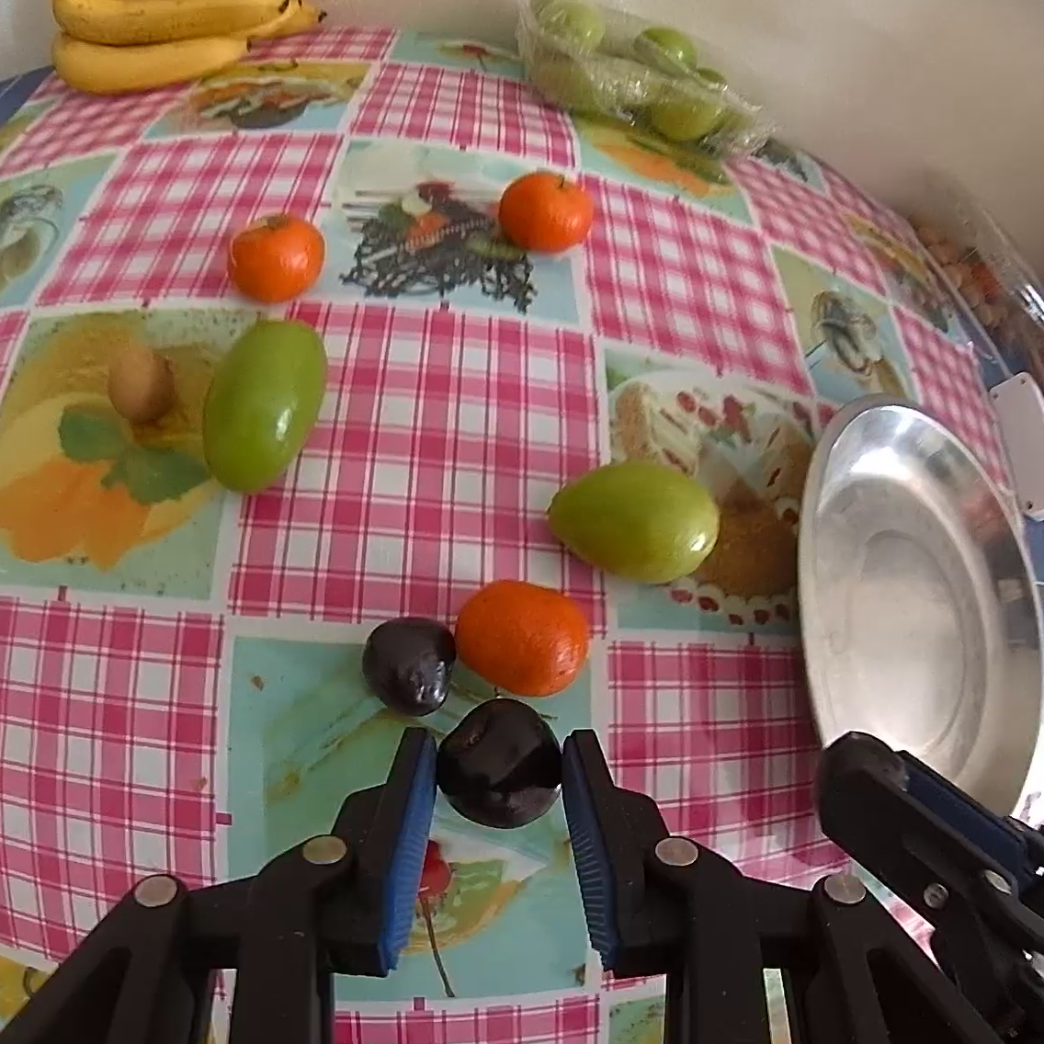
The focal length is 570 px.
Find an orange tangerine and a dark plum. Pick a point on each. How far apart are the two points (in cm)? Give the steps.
Orange tangerine: pixel (522, 637), depth ≈ 14.9 cm
Dark plum: pixel (499, 776), depth ≈ 12.1 cm
Offset across the image ≈ 3.0 cm
Depth offset = 14.9 − 12.1 = 2.8 cm
Distance = √(offset across the image² + depth offset²) = √(3.0² + 2.8²) = 4.1 cm
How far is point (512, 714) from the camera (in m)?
0.128
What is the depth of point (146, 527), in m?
0.159
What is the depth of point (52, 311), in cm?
16.3
